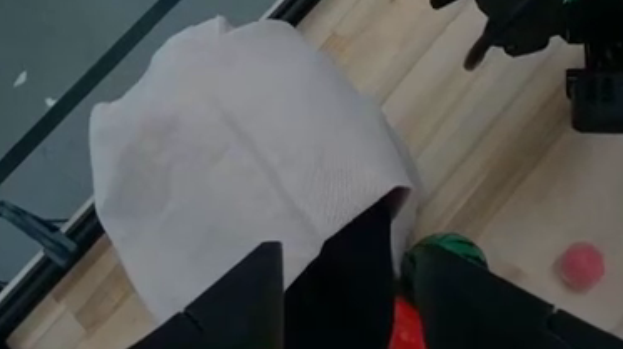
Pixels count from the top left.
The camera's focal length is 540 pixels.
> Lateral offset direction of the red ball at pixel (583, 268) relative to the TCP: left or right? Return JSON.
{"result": "right"}
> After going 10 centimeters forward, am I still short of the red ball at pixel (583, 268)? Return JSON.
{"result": true}
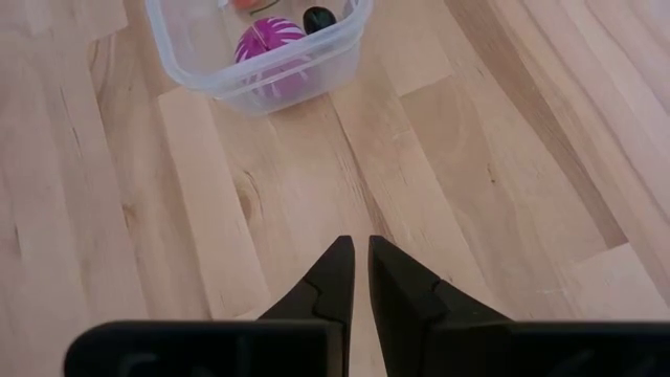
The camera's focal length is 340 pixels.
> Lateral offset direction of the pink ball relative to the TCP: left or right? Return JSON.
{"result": "left"}
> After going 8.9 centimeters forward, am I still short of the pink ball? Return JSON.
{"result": true}
